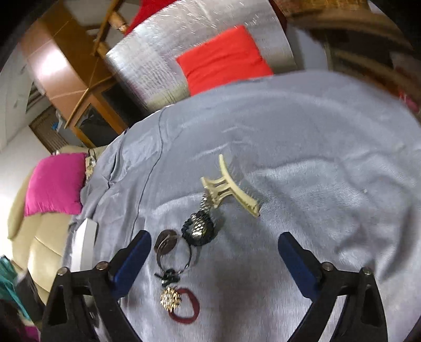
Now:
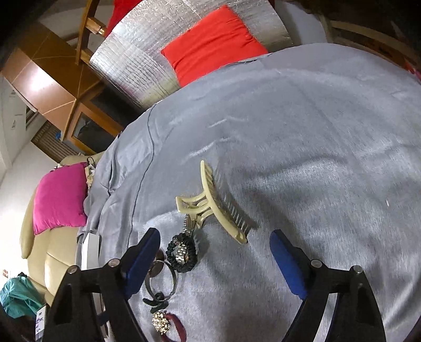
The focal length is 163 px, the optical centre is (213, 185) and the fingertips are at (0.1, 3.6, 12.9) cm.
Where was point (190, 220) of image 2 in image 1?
[211, 198]
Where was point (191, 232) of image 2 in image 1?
[209, 210]
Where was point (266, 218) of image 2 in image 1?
[275, 196]
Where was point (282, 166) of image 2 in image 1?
[285, 162]
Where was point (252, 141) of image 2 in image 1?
[261, 145]
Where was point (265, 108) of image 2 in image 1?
[271, 121]
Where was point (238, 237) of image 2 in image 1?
[252, 211]
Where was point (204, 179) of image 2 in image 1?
[223, 167]
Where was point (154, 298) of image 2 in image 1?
[165, 274]
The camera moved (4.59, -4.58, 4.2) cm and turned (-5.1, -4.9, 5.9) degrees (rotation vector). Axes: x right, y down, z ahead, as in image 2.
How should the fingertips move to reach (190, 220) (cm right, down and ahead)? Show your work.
In image 1: (211, 198)
Lens distortion: small
Without the rotation = (211, 198) rotated by (5.1, 4.9, -5.9) degrees = (226, 183)
Shift in y = 183 - 220 = -37 px
Pixels from centre = 183 - 185 = -2 px
Depth = (focal length * move down - pixels from centre * move ahead) / shift = (163 * (-4.58) - (-2) * 4.2) / (-37) = (-746.54 - (-8.4)) / (-37) = -738.14 / (-37) = 19.9 cm
Right of the camera = (x - centre x) * depth / focal length = (190 - 213) * 19.9 / 163 = -2.8 cm
Down from the camera = (y - centre y) * depth / focal length = (220 - 185) * 19.9 / 163 = 4.3 cm
From the fingertips = (right, down, depth) - fingertips = (-2.8, 4.3, 19.9) - (0.1, 3.6, 12.9) = (-2.9, 0.7, 7.0) cm
Between the fingers? no
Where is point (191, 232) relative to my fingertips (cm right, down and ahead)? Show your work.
In image 1: (209, 210)
Lens distortion: small
Without the rotation = (209, 210) rotated by (5.1, 4.9, -5.9) degrees = (225, 195)
Shift in y = 195 - 232 = -37 px
Pixels from centre = 195 - 185 = 10 px
Depth = (focal length * move down - pixels from centre * move ahead) / shift = (163 * (-4.58) - 10 * 4.2) / (-37) = (-746.54 - 42) / (-37) = -788.54 / (-37) = 21.3 cm
Right of the camera ≈ -3.0 cm
Down from the camera ≈ 6.5 cm
From the fingertips = (right, down, depth) - fingertips = (-3.0, 6.5, 21.3) - (0.1, 3.6, 12.9) = (-3.1, 2.9, 8.4) cm
Between the fingers? no
